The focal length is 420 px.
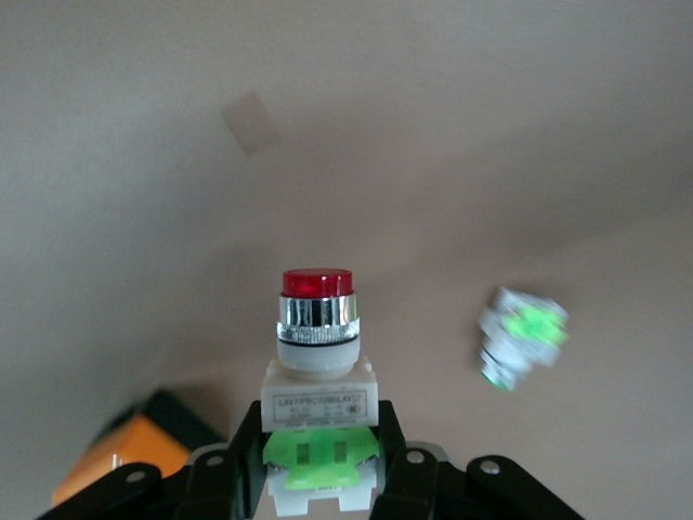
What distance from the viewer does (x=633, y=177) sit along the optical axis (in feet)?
0.788

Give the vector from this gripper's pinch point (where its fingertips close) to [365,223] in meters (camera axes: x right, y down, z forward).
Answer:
(0.020, -0.087, 0.092)

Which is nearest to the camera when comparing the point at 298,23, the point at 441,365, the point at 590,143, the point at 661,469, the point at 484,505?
the point at 484,505

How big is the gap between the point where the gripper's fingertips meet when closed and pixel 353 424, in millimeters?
30

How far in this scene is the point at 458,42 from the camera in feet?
0.698

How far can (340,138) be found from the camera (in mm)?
235

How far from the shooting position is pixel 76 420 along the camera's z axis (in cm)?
33.5

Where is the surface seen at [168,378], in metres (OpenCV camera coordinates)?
(-0.136, 0.085, 0.313)

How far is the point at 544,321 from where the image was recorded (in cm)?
25.3

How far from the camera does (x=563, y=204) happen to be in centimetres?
24.8

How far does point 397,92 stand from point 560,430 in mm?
283

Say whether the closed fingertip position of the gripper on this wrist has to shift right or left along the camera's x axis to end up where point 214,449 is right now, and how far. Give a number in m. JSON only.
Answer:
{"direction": "left", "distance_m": 0.032}

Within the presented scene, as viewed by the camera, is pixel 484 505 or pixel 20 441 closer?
pixel 484 505

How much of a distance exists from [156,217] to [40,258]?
0.288ft

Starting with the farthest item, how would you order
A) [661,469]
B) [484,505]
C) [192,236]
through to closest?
[661,469] > [192,236] > [484,505]

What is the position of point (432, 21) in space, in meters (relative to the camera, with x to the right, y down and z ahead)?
(0.041, -0.122, 0.209)

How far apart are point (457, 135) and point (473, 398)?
0.194 metres

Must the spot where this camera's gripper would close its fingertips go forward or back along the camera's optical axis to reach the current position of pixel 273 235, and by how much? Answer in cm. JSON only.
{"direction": "forward", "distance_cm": 9.7}

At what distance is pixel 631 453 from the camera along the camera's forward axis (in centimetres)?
33.7

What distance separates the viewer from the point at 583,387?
30.9cm

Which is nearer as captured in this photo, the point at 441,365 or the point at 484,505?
the point at 484,505

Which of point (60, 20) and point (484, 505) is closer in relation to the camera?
point (484, 505)

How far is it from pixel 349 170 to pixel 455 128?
63mm

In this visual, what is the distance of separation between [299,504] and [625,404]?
28.6 cm

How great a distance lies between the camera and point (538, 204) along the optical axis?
248 millimetres

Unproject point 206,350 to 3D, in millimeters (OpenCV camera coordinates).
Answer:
(-103, 62, 301)

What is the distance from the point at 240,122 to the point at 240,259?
0.084 metres
